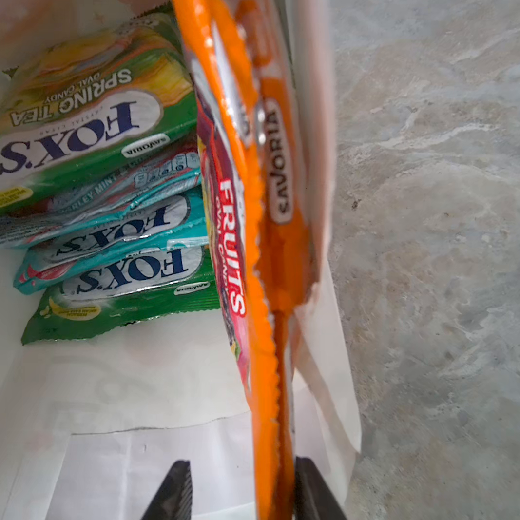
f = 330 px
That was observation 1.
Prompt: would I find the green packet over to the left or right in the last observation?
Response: left

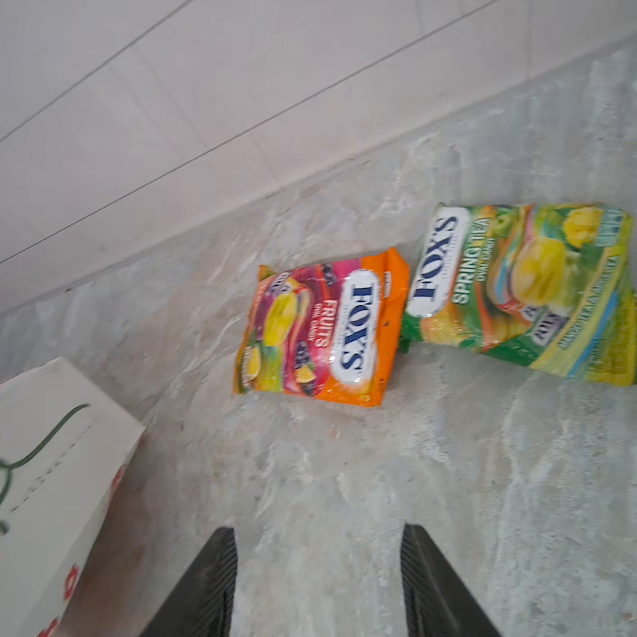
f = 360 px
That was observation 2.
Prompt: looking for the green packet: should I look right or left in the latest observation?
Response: right

